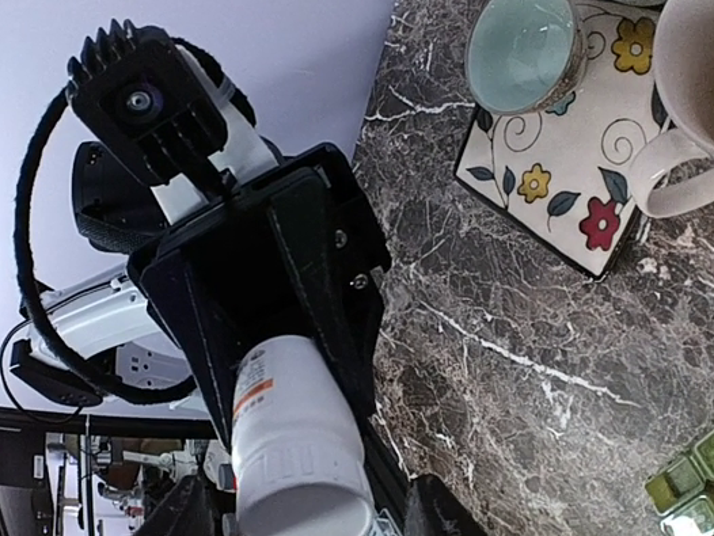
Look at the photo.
**If the mug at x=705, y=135 were pushed sideways toward the image's nearest edge, would it go left or right?
1) right
2) left**
1) right

**If the mug were removed, would the number of items to the left of the gripper, from the camera's view, go down?
1) yes
2) no**
2) no

**If the hand sits mid-frame, which side of it, left or right, has less room to spare because of the bowl at x=527, y=49?
1) left
2) right**
2) right

